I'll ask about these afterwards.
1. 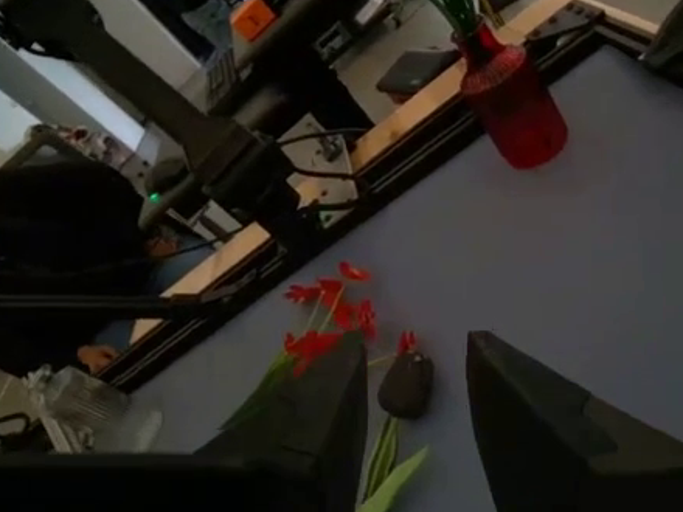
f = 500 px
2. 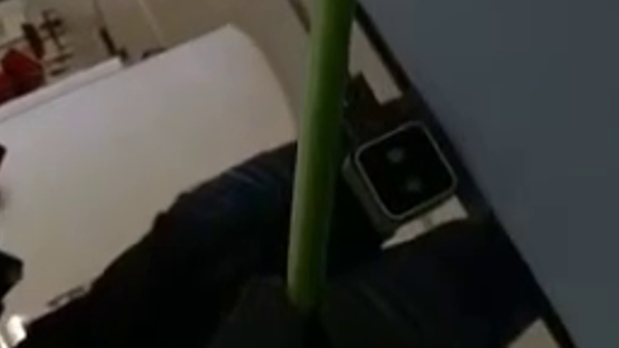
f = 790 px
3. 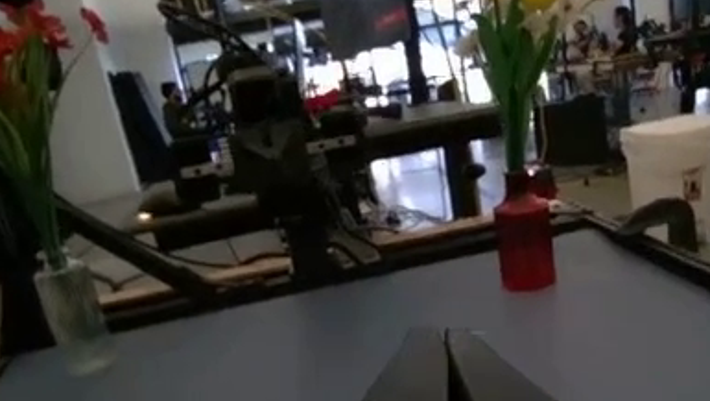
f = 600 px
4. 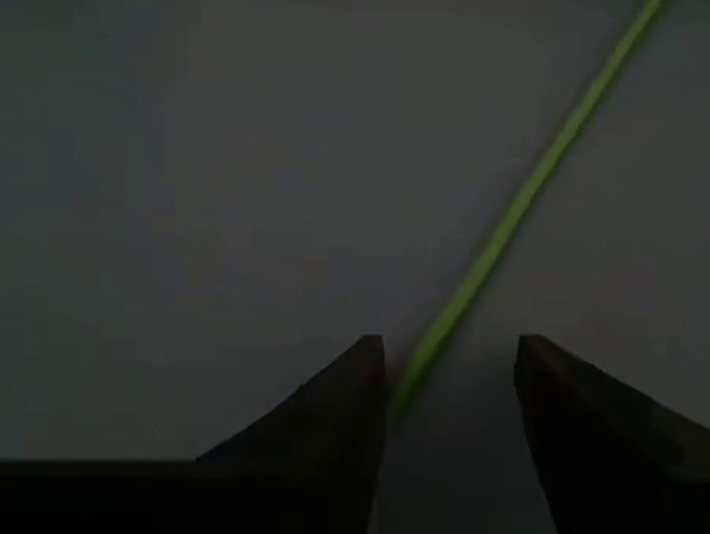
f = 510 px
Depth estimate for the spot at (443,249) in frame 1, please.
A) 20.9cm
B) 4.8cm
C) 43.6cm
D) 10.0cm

C

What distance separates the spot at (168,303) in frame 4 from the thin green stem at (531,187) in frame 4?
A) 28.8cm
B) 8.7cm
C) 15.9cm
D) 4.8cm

B

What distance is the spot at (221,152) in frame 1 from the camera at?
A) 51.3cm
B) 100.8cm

A

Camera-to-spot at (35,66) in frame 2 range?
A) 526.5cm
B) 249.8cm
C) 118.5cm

A

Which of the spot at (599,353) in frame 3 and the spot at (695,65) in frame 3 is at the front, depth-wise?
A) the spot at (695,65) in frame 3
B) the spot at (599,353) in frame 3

B

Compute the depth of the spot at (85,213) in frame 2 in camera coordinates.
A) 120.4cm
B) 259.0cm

B

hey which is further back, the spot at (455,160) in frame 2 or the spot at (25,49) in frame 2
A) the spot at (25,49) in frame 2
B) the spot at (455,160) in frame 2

A

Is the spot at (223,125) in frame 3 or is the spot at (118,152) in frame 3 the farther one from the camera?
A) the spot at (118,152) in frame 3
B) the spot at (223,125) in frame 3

A

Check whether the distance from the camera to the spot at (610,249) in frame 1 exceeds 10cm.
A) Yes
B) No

A

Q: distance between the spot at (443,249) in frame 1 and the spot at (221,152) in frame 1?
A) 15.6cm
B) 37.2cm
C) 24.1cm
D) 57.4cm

C

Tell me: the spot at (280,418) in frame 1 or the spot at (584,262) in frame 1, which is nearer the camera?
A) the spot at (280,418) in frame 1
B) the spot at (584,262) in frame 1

A

